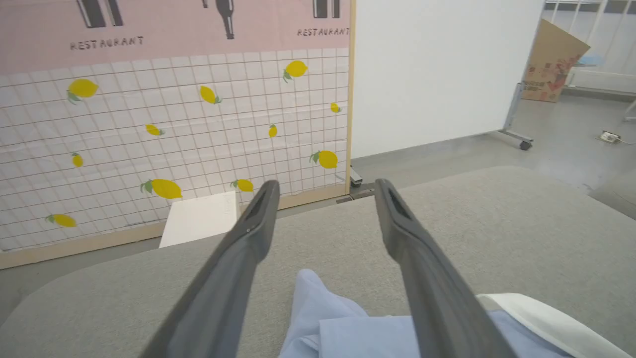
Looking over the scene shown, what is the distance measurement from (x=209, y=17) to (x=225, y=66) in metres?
0.128

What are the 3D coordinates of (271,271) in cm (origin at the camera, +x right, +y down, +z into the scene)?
(-6.6, 14.8, 34.8)

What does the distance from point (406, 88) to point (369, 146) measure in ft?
1.064

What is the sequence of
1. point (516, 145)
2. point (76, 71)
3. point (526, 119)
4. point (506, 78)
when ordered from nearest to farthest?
point (76, 71) → point (506, 78) → point (516, 145) → point (526, 119)

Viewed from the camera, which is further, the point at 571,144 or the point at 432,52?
the point at 571,144

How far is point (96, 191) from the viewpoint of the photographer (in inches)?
29.72

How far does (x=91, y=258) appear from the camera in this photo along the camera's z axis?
82.0 cm

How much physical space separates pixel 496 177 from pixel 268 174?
710mm

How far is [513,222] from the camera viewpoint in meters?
0.418

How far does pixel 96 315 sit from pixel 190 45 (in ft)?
2.113

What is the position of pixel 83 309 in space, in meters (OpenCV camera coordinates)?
(-0.316, 0.191, 0.307)

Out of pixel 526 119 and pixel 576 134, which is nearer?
pixel 576 134

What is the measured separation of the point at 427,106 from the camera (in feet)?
4.070

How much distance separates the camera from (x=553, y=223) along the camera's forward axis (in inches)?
16.32

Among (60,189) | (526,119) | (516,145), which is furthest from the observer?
(526,119)

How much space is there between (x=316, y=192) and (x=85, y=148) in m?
0.786

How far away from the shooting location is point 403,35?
3.340 ft

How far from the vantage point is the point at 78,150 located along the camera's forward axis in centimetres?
68.3

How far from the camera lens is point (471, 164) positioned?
131.1 centimetres

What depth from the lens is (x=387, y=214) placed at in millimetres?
89

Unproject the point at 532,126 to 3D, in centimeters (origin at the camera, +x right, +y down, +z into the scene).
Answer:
(163.1, -32.0, 176.9)

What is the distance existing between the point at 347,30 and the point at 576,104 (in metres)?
2.840
